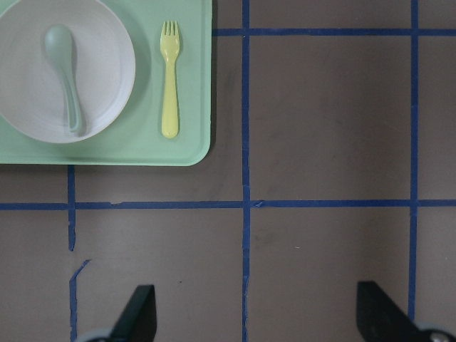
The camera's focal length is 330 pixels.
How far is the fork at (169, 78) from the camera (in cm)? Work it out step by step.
Actual size: about 15.9 cm
Edges: (169, 21), (169, 138)
Size in pixels = 138 - 21 = 117 px
Distance from the camera = focal length * actual size / size in pixels = 330 * 15.9 / 117 = 44.8 cm
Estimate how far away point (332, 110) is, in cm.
46.2
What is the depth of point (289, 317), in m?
0.479
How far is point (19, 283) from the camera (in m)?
0.466
